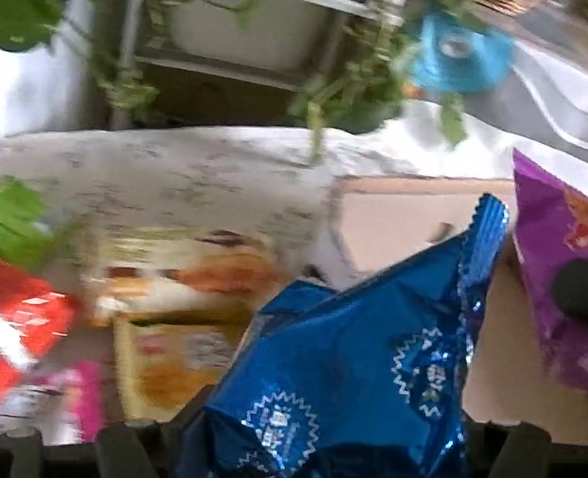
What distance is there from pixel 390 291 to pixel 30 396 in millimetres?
204

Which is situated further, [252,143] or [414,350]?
[252,143]

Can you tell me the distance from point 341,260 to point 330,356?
18.1 centimetres

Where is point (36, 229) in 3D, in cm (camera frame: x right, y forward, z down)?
(-16.6, 32.5, -0.8)

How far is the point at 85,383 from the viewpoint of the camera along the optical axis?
0.246m

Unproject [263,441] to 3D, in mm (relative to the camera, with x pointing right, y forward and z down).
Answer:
(-6, 102, 39)

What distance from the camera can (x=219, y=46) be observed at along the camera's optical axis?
646 mm

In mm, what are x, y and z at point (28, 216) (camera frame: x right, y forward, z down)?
(-175, 330, -17)

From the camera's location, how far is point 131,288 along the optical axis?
0.910 feet

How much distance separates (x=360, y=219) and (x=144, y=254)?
0.411ft

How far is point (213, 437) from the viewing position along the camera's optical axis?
0.107 m

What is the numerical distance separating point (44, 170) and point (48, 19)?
0.446ft

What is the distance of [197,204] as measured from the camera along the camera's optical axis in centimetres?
40.0

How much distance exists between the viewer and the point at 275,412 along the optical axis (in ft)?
0.340

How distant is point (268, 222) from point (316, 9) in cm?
33.2

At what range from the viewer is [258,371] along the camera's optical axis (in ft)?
0.360

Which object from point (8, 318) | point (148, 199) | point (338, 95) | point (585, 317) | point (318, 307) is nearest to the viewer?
point (318, 307)

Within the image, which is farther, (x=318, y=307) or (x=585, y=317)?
(x=585, y=317)

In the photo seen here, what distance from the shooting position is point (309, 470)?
9.7 centimetres

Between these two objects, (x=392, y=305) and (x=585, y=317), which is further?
(x=585, y=317)

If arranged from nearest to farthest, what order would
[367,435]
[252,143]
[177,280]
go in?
[367,435] < [177,280] < [252,143]

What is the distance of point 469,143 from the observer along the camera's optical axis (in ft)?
1.830

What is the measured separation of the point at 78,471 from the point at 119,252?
0.716 feet
